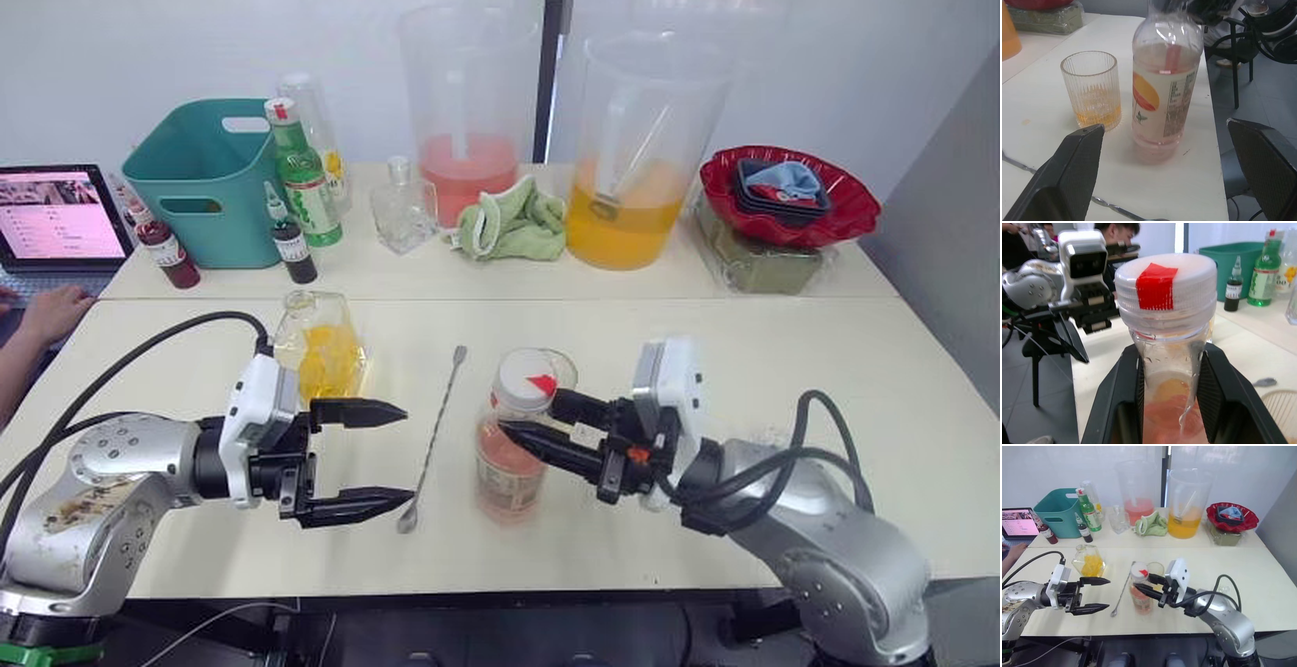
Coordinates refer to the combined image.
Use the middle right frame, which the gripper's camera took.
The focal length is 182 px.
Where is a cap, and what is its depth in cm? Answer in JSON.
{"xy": [1165, 287], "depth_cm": 5.6}
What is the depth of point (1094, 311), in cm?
21.2
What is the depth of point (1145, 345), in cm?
7.0
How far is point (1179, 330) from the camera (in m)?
0.06
